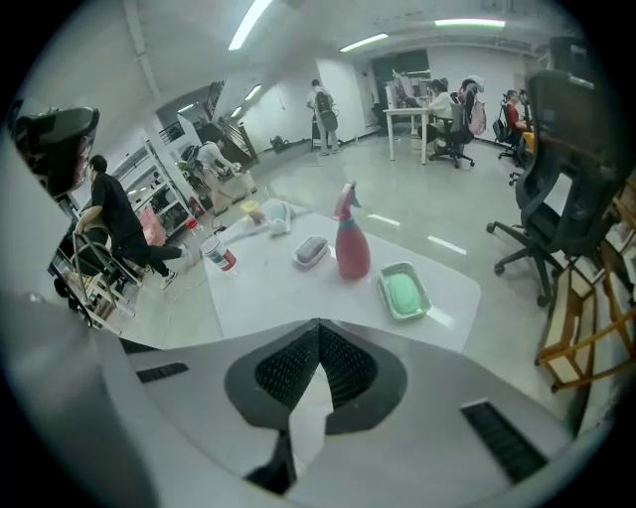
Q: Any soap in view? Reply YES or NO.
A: YES
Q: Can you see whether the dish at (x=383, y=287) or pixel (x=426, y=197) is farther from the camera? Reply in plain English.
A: Pixel (x=426, y=197) is the more distant one.
